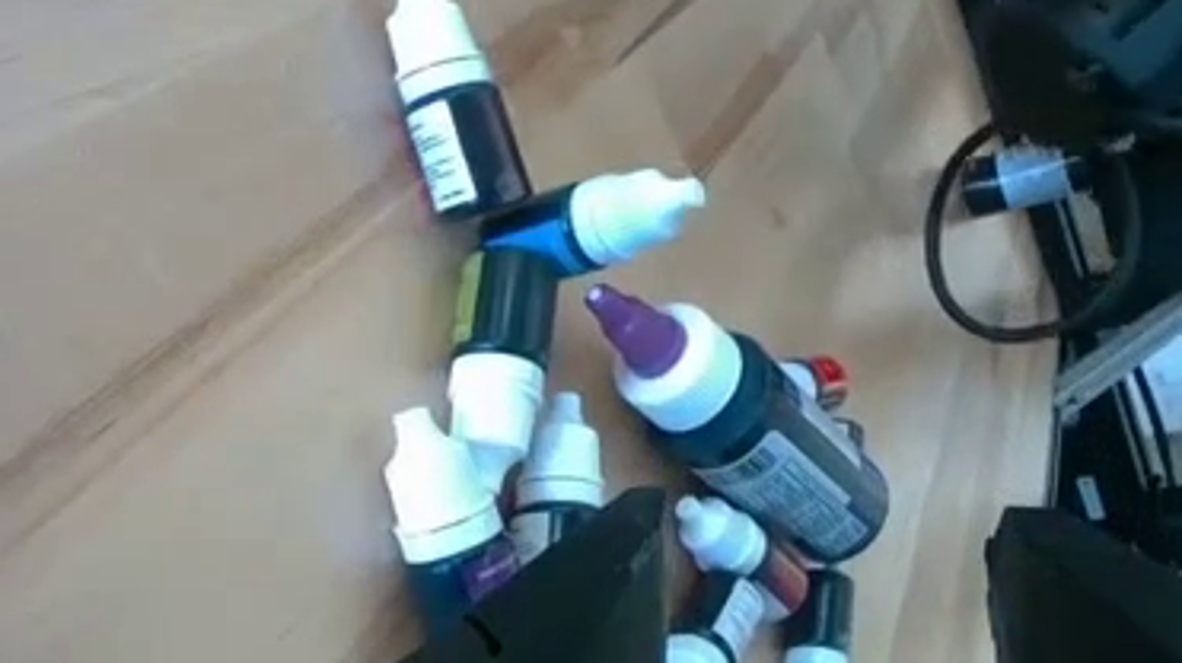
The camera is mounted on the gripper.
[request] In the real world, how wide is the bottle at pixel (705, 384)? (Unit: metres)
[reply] Just about 0.027 metres.
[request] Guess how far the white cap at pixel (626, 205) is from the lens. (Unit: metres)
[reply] Roughly 0.169 metres from the viewpoint.
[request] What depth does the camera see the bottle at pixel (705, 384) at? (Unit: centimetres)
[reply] It's roughly 19.7 centimetres from the lens.
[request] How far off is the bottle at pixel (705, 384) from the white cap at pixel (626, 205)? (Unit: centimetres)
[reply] My estimate is 4.3 centimetres.
